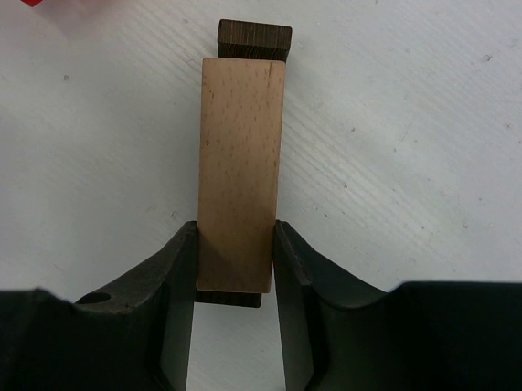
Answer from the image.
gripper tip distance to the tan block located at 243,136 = 1.4 in
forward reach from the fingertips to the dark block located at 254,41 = 2.2 in
